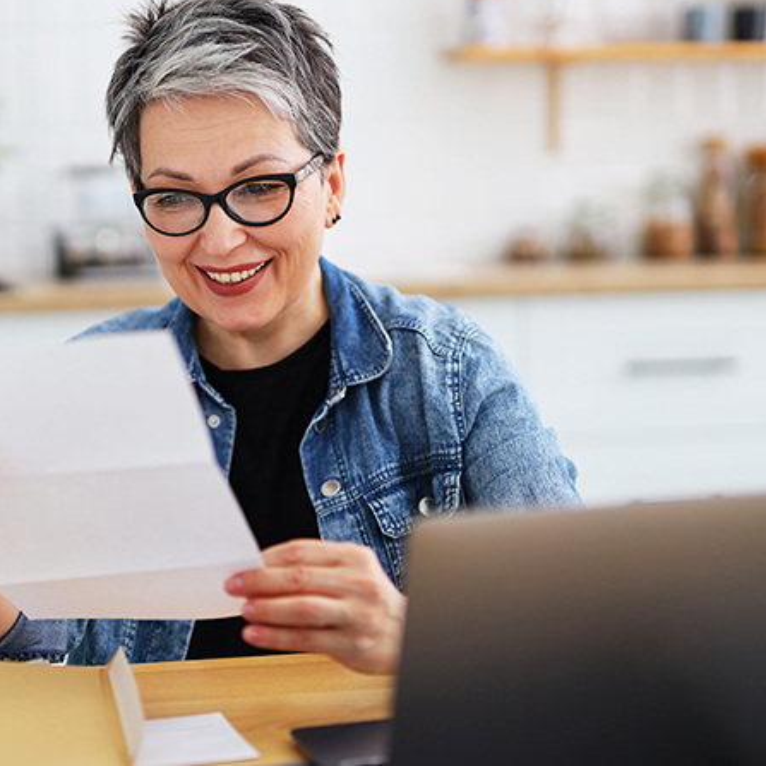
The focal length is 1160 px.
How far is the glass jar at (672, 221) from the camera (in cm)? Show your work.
Endpoints: (668, 176), (667, 258)
Actual size ≈ 21.1 cm
Size in pixels = √((668 − 667)² + (258 − 176)²) = 82 px
Distance = focal length × actual size / size in pixels = 1160 × 21.1 / 82 = 298.5 cm
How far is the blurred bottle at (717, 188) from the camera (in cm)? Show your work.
Endpoints: (711, 136), (718, 255)
Actual size ≈ 31.1 cm
Size in pixels = √((718 − 711)² + (255 − 136)²) = 119 px
Distance = focal length × actual size / size in pixels = 1160 × 31.1 / 119 = 303.2 cm
